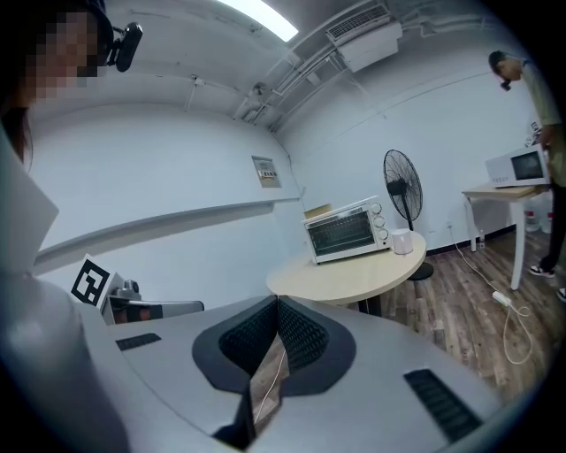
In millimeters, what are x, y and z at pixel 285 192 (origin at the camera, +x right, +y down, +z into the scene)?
(53, -572, 2092)

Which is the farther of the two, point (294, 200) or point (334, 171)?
point (294, 200)

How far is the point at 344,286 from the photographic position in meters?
0.422

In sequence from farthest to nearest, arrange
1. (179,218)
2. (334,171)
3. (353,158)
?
1. (334,171)
2. (353,158)
3. (179,218)

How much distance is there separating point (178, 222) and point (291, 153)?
7.238 ft

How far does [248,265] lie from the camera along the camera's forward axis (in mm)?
1455

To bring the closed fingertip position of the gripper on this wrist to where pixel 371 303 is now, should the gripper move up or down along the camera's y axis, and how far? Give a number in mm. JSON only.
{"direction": "down", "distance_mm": 347}

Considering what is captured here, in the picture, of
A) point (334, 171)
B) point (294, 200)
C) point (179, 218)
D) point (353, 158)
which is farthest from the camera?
point (294, 200)

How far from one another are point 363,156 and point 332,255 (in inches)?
68.35

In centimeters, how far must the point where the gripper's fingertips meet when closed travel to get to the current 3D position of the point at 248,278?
145.9

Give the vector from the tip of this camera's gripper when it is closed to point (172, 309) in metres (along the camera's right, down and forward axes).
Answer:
(-0.162, 0.072, 0.045)

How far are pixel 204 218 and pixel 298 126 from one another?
2269mm

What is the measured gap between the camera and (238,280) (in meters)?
1.335

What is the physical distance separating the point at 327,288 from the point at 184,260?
1195 mm

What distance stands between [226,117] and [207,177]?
1.268m

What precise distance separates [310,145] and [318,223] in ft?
6.599

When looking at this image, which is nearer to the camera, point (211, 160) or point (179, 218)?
point (179, 218)

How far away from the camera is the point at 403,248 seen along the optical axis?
1.398 ft

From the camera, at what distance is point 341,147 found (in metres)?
1.759

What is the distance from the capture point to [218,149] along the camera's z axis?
4.736 feet

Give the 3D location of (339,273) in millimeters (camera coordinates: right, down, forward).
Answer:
(248, 198, 535)

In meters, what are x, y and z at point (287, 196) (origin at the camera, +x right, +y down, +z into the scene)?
(0.096, -0.502, 2.105)

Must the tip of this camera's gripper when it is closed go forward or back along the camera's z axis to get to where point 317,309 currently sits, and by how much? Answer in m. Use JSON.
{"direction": "back", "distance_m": 0.022}

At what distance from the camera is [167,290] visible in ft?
2.825

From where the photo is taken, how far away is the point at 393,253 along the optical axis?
1.601ft

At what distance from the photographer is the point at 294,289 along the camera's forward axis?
1.755 ft
